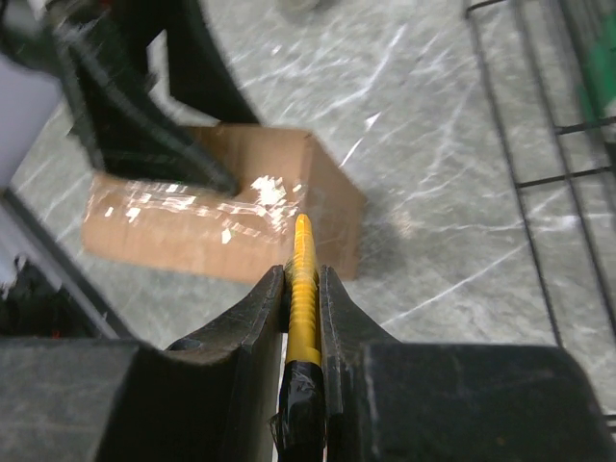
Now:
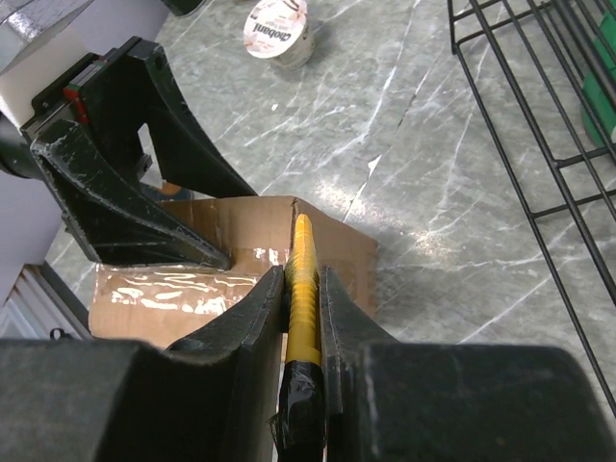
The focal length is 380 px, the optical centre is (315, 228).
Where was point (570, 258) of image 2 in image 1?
[545, 229]
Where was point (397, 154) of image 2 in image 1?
[396, 113]
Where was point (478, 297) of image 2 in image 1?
[457, 258]
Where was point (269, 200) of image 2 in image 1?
[282, 132]
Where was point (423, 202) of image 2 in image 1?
[416, 163]
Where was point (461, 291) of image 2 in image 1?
[442, 250]
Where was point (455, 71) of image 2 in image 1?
[463, 38]
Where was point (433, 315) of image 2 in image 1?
[413, 271]
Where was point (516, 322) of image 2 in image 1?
[488, 283]
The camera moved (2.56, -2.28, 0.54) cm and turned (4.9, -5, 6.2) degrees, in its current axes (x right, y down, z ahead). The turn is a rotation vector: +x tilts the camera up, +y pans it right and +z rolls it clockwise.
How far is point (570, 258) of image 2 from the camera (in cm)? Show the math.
Same point in image 1: (545, 229)
Lens distortion: small
With the camera's turn undone = (545, 229) rotated by (-4.9, 5, -6.2) degrees = (594, 234)
Parallax in x = 594 - 570 = 24 px
Pixels from centre = 594 - 315 = 279 px
Depth = (focal length * move right - pixels from centre * move ahead) / parallax = (380 * 2.56 - 279 * 0.54) / 24 = (972.8 - 150.66) / 24 = 822.14 / 24 = 34.3 cm
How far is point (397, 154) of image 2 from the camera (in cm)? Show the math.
Same point in image 1: (396, 113)
Lens distortion: small
With the camera's turn undone = (396, 113) rotated by (-4.9, 5, -6.2) degrees = (418, 136)
Parallax in x = 418 - 397 = 21 px
Pixels from centre = 418 - 315 = 103 px
Depth = (focal length * move right - pixels from centre * move ahead) / parallax = (380 * 2.56 - 103 * 0.54) / 21 = (972.8 - 55.62) / 21 = 917.18 / 21 = 43.7 cm
